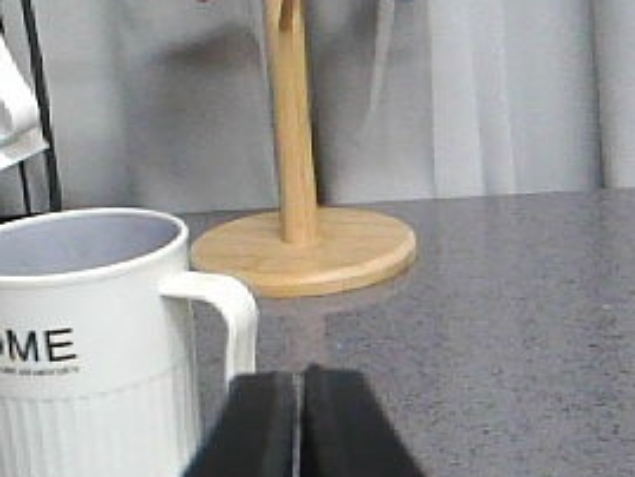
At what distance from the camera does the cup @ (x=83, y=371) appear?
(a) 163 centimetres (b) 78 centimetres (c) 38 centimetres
c
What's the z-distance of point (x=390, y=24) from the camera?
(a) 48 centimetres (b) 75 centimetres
b
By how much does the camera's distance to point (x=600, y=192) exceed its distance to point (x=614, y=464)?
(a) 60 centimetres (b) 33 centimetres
b
